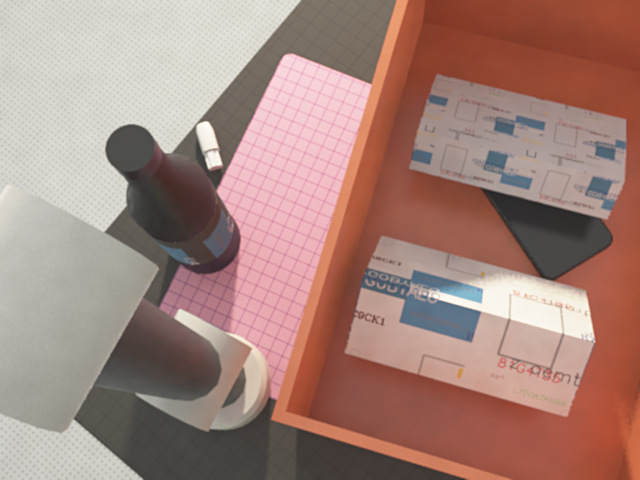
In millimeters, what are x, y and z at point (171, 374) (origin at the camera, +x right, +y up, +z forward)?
(-73, -66, 412)

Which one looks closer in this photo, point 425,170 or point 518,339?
point 518,339

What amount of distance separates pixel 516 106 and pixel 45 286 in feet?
1.662

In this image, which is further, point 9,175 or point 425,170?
point 9,175

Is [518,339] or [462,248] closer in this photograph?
[518,339]

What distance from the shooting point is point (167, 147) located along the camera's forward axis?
1.720 metres

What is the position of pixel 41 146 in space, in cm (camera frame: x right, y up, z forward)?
(-58.1, 19.5, 173.9)

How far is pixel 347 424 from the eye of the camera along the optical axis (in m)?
0.672

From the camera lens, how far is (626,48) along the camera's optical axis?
2.285 ft

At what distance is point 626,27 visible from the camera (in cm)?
66.7

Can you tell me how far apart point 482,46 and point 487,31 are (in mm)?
14

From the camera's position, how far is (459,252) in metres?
0.699

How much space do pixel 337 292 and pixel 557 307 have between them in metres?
0.163

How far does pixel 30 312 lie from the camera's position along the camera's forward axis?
0.253m

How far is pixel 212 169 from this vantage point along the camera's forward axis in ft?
2.387

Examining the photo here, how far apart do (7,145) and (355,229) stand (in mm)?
1306

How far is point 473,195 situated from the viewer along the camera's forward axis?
2.330 ft
